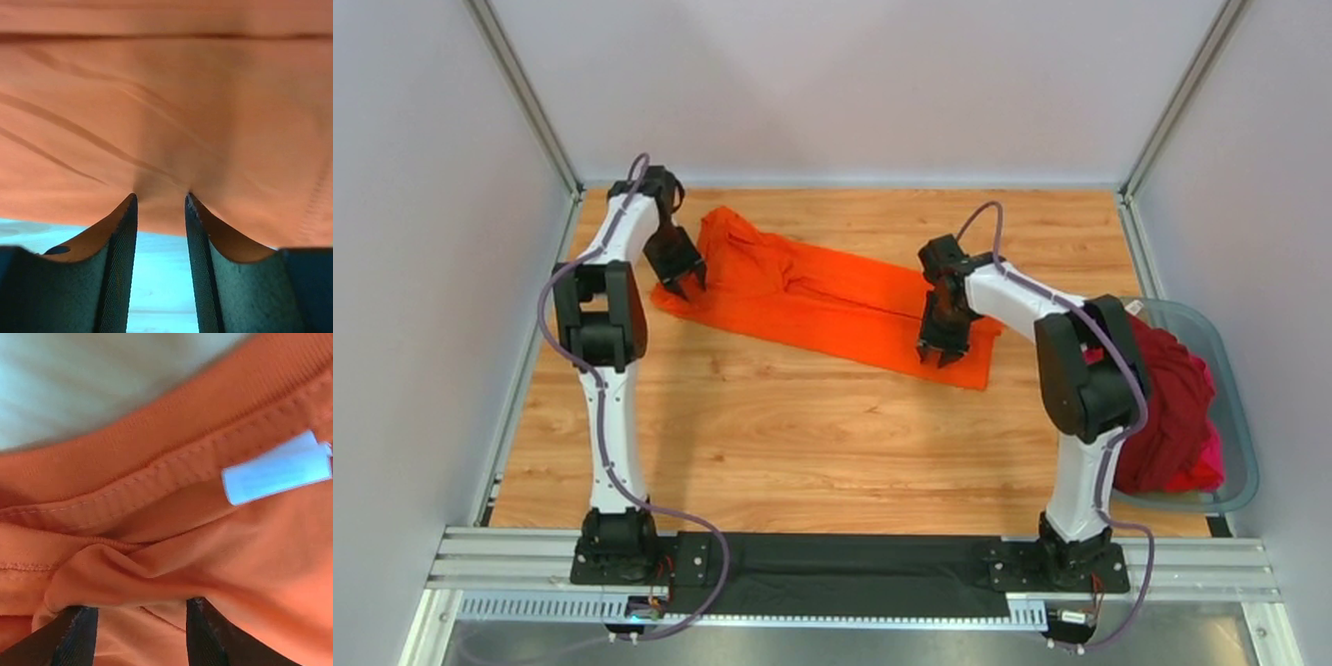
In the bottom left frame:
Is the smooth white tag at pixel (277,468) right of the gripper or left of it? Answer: right
